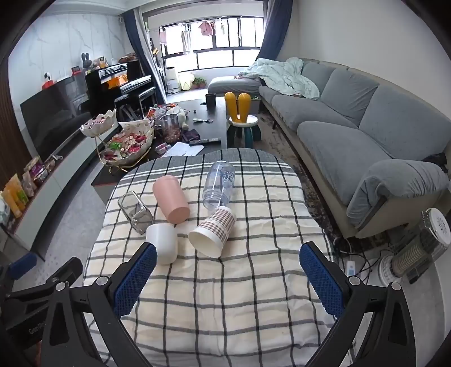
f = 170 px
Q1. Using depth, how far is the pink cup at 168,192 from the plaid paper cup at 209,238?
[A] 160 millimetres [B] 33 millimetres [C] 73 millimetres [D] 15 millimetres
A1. A

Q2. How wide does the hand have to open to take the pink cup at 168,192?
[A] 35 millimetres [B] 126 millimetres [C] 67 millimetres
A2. C

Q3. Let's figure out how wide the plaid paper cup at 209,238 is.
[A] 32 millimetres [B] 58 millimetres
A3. B

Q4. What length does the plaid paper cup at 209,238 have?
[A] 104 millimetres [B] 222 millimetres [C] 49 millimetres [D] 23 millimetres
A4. A

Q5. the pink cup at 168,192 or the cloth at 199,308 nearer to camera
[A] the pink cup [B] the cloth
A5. B

